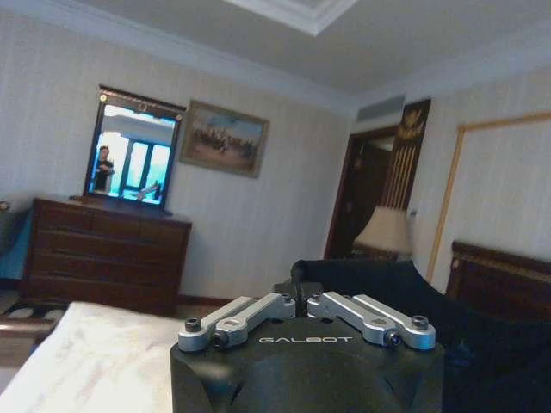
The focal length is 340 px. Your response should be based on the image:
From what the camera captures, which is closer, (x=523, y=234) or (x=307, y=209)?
(x=523, y=234)

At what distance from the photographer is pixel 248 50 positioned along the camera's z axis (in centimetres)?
300.4

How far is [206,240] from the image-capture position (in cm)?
333.8

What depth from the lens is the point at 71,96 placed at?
9.289 ft

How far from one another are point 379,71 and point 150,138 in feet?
6.90

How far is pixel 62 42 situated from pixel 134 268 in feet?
6.43

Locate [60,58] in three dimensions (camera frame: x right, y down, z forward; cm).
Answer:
(-179.0, -126.6, 277.8)

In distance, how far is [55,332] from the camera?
1158 mm

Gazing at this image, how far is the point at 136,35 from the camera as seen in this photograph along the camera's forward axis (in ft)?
9.65

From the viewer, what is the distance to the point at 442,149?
244.9 cm

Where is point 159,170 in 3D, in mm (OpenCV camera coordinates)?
(-1076, -376, 3104)

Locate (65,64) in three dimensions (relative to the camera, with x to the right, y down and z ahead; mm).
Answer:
(-1757, -1223, 2794)

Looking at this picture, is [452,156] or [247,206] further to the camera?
[247,206]

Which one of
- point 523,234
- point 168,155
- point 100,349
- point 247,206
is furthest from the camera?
point 247,206

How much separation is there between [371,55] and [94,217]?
2.49 m

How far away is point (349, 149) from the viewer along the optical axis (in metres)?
3.66

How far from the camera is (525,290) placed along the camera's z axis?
5.600 feet

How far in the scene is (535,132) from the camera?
1.85 metres

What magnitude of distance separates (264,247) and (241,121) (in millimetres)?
1295

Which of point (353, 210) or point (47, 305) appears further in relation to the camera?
point (353, 210)

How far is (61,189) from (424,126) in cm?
304.2

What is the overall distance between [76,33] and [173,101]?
0.92m

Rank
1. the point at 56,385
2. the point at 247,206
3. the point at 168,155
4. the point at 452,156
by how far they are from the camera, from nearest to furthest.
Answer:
the point at 56,385, the point at 452,156, the point at 168,155, the point at 247,206
